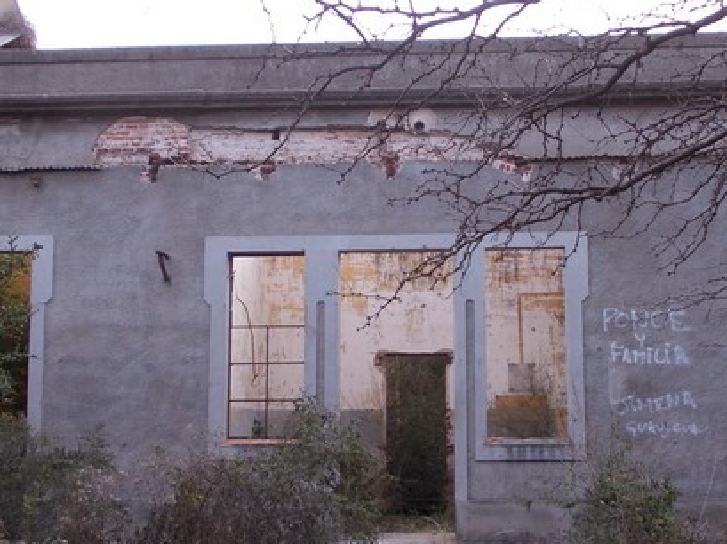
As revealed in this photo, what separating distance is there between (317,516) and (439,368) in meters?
9.75

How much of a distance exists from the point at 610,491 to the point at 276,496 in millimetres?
1999

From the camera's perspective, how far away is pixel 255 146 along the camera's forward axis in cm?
1041

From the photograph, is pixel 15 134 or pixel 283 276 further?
pixel 283 276

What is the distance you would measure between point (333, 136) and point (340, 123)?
6.1 inches

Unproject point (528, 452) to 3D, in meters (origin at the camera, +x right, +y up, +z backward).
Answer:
(1.64, -1.78, -9.61)

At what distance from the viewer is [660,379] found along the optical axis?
9.65 meters

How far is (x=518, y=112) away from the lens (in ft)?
13.2

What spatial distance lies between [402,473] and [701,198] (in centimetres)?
636

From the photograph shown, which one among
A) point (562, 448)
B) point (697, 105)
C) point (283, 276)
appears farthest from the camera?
point (283, 276)

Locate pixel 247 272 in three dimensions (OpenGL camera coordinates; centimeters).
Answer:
(-190, -2, -1643)

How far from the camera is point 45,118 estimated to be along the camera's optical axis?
10.6 m

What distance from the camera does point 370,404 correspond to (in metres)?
16.1

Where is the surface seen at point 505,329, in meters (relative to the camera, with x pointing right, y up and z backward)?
(2.22, -0.90, -15.23)

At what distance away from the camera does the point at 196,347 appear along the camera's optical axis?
1014 centimetres

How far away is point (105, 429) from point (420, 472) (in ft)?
18.7

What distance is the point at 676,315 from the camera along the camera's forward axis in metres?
9.74

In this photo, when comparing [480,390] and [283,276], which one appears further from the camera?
[283,276]

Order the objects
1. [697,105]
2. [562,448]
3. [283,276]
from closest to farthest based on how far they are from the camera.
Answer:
1. [697,105]
2. [562,448]
3. [283,276]

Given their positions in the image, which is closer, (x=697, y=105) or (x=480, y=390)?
(x=697, y=105)

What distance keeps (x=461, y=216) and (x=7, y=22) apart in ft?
30.6

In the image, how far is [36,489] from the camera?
703 centimetres

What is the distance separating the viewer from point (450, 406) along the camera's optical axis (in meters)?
15.5
